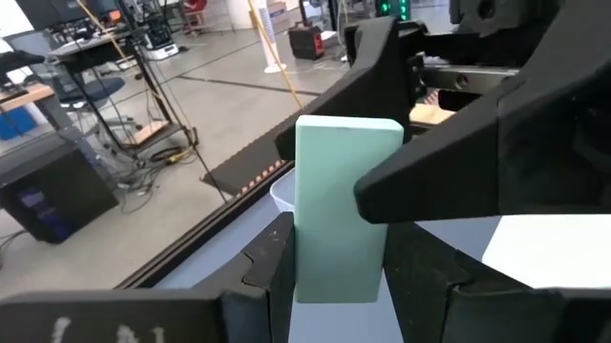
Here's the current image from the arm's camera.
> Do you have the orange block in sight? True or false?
false
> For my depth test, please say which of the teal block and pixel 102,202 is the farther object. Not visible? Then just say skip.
pixel 102,202
